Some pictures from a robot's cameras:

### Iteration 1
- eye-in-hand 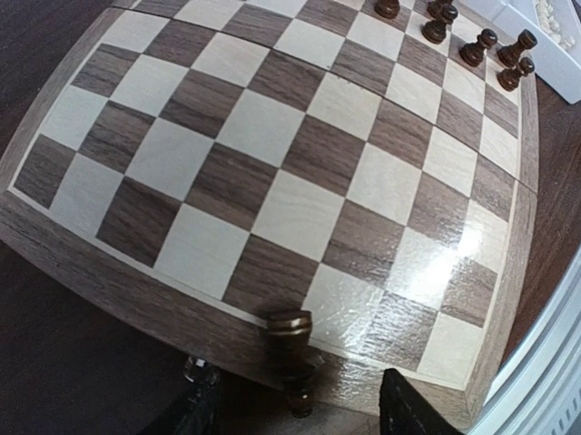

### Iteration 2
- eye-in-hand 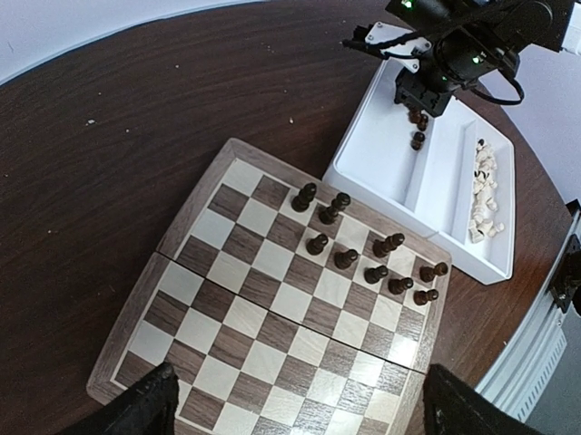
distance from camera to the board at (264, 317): 25.4 cm
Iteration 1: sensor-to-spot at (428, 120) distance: 14.3 cm
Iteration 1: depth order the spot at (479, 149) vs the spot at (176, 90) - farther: the spot at (479, 149)
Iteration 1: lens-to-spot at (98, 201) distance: 11.2 cm
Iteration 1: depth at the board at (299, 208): 12.5 cm
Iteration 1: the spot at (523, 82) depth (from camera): 16.7 cm
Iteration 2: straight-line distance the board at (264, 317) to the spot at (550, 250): 53.3 cm
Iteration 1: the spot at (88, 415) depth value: 11.4 cm
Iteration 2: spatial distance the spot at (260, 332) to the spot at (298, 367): 4.5 cm
